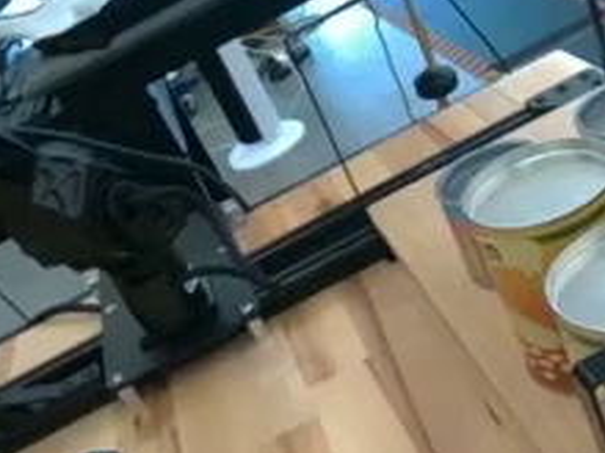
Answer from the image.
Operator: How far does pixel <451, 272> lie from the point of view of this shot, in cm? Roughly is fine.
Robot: 54
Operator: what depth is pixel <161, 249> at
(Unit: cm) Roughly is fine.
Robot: 65
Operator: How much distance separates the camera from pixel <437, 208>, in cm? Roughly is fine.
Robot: 61
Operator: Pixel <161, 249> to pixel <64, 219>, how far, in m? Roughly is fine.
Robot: 0.08
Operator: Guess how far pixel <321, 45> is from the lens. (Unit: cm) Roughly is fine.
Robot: 378
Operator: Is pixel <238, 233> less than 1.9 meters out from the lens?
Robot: yes
